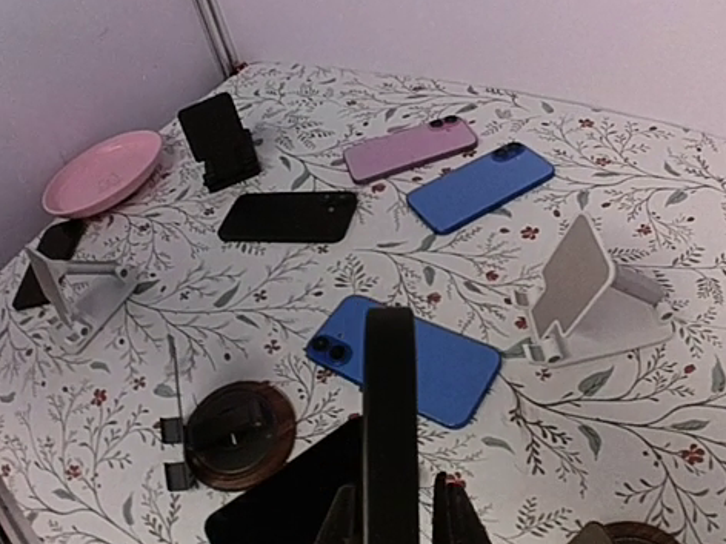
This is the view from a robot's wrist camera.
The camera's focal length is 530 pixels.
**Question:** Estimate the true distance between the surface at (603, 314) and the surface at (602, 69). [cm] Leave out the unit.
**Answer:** 32.0

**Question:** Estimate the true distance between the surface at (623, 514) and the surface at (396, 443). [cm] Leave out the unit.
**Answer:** 29.2

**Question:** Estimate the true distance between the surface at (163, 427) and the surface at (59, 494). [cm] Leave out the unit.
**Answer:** 12.4

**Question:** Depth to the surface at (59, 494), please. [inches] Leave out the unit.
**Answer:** 14.9

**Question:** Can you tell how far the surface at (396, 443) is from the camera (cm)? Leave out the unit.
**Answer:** 7.1

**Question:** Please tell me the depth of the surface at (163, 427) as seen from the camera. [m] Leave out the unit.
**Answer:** 0.393

